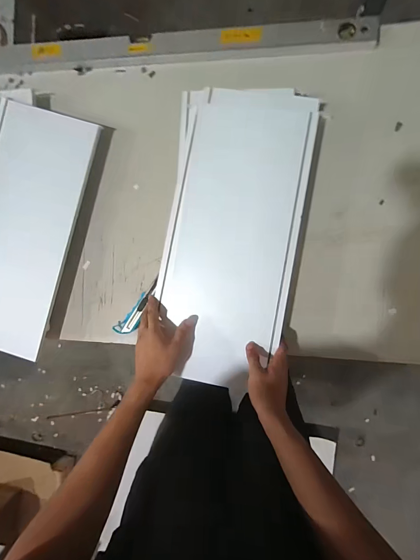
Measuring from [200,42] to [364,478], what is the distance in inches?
72.04

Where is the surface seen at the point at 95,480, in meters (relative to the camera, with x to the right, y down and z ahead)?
(-0.167, 0.291, 0.393)

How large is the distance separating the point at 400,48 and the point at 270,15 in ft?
3.668

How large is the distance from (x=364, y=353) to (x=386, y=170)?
0.391 metres

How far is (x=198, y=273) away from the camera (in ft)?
1.886

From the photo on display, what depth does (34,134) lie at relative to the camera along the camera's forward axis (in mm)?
642

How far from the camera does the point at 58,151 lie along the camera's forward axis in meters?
0.689

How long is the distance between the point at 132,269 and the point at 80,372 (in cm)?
119.3

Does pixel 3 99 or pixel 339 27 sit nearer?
pixel 339 27

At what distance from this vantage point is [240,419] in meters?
0.811

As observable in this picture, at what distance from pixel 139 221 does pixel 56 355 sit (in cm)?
128.4

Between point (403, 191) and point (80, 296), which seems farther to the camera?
point (80, 296)

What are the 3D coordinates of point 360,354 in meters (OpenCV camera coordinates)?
(0.329, 0.164, 0.591)

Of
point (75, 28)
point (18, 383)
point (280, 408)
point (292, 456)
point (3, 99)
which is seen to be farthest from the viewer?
point (18, 383)

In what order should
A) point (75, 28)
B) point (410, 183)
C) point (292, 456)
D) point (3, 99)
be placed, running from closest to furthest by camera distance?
1. point (292, 456)
2. point (410, 183)
3. point (3, 99)
4. point (75, 28)

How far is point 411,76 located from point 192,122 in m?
0.444

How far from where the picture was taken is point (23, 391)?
157.8 centimetres

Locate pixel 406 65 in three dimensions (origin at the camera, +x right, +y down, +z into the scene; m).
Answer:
(0.384, -0.420, 0.528)

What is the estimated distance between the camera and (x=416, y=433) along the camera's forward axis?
139.1 cm

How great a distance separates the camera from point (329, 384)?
1452 millimetres

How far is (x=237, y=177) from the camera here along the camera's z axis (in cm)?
55.3

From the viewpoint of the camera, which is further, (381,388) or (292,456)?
(381,388)

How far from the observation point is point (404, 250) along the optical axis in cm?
56.0
